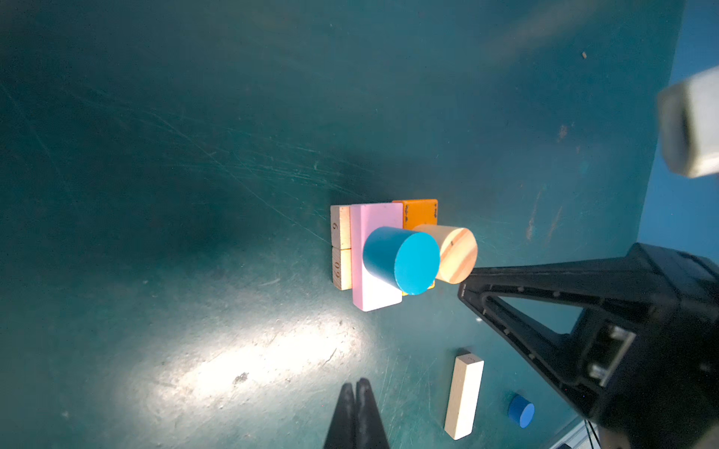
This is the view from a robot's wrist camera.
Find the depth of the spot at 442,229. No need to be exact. 15 cm
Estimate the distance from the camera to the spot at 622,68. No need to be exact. 31 cm
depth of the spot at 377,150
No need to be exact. 17 cm
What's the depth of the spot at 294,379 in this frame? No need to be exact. 17 cm
